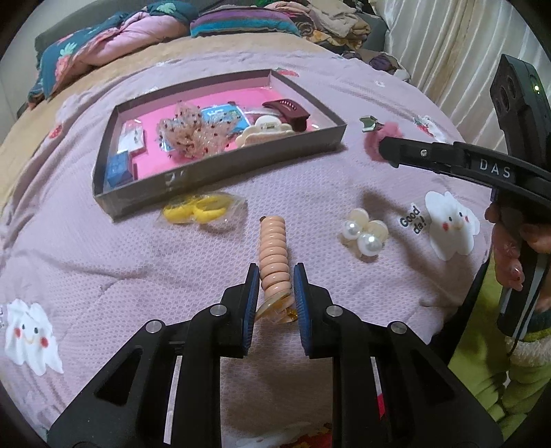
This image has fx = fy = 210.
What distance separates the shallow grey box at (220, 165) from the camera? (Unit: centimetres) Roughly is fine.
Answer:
Roughly 20 centimetres from the viewpoint.
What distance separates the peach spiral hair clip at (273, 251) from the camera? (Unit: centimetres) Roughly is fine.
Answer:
Roughly 13 centimetres from the viewpoint.
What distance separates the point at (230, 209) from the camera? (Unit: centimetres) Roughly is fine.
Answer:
Roughly 19 centimetres from the viewpoint.
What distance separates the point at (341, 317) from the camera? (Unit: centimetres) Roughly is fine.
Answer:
Roughly 7 centimetres from the viewpoint.
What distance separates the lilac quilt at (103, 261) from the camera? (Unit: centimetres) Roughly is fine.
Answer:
Roughly 15 centimetres from the viewpoint.
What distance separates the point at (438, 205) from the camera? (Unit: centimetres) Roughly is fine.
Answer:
Roughly 24 centimetres from the viewpoint.
